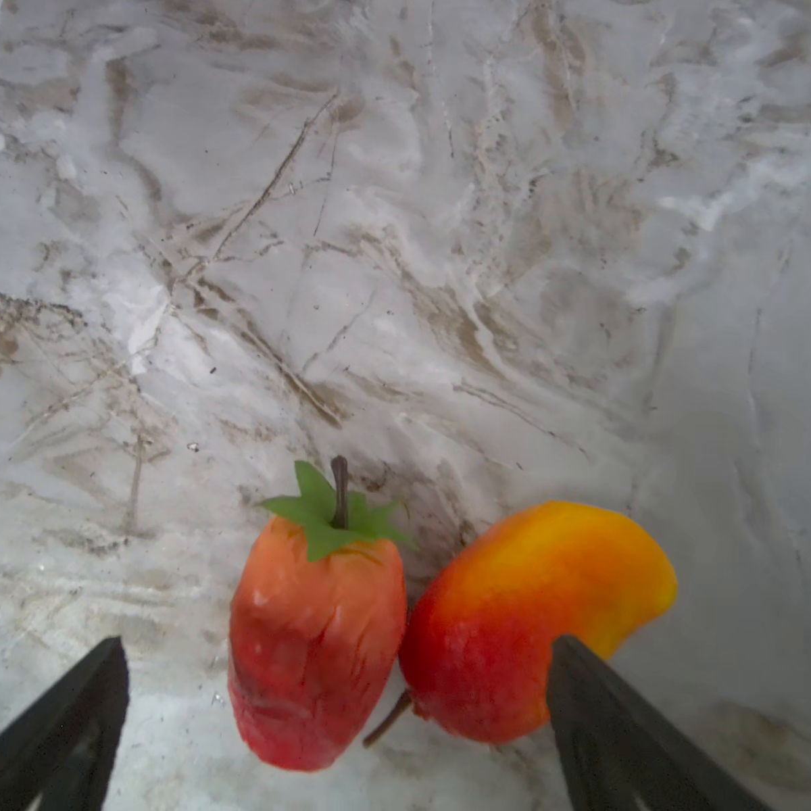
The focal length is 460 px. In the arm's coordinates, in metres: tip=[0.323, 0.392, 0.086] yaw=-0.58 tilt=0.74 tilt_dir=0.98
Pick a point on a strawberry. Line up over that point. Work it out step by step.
Strawberry: pixel (317, 632)
Where the gripper would land: (335, 638)
Offset right in the picture ≈ -0.004 m
Offset up in the picture ≈ 0.001 m
Picture right, in the arm's axes = (cos(yaw), sin(yaw)) = (cos(-0.58), sin(-0.58)) = (0.836, -0.548)
Picture up, in the arm's axes = (-sin(yaw), cos(yaw)) = (0.548, 0.836)
Move = offset right × picture right + offset up × picture up = -0.004 × (0.836, -0.548) + 0.001 × (0.548, 0.836) = (-0.003, 0.003) m
Goal = tip + move = (0.323, 0.392) + (-0.003, 0.003) = (0.320, 0.395) m
Distance to move = √((-0.003)² + 0.003²) = 0.004 m
Lined up already (within 0.02 m)? 0.004 < 0.02, so yes
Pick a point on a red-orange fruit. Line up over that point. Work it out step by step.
Red-orange fruit: pixel (529, 603)
Where the gripper would land: (335, 638)
Offset right in the picture ≈ 0.052 m
Offset up in the picture ≈ 0.007 m
Picture right, in the arm's axes = (cos(yaw), sin(yaw)) = (cos(-0.58), sin(-0.58)) = (0.836, -0.548)
Picture up, in the arm's axes = (-sin(yaw), cos(yaw)) = (0.548, 0.836)
Move = offset right × picture right + offset up × picture up = 0.052 × (0.836, -0.548) + 0.007 × (0.548, 0.836) = (0.047, -0.023) m
Goal = tip + move = (0.323, 0.392) + (0.047, -0.023) = (0.370, 0.369) m
Distance to move = √(0.047² + (-0.023)²) = 0.052 m
Lined up already (within 0.02 m)? 0.052 ≥ 0.02, so no
